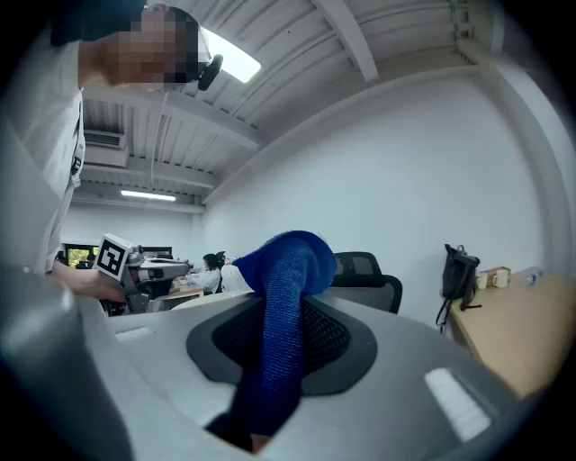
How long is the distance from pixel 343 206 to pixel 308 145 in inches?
29.97

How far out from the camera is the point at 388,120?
795 millimetres

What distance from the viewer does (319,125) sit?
3.963 feet

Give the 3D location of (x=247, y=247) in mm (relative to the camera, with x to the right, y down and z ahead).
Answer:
(-600, 279, 1908)

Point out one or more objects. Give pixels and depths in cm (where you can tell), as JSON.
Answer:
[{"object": "cloth", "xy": [283, 314]}, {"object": "chair", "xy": [368, 271], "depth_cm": 54.0}]

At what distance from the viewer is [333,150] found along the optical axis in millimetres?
1127

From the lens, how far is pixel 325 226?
3.902 ft

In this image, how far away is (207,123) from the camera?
109.5 centimetres

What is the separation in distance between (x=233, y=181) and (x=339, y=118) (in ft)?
5.923

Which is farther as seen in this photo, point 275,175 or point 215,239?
point 215,239

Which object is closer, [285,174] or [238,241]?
[285,174]

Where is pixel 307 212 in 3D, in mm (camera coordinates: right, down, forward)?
(182, -154, 1306)

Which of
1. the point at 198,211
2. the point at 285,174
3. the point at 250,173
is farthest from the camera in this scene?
the point at 198,211

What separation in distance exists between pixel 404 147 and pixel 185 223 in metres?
4.311

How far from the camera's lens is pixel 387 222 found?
868mm

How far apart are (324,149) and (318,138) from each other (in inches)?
6.37

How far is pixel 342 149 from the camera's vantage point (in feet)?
3.519

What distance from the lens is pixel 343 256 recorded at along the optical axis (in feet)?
2.072
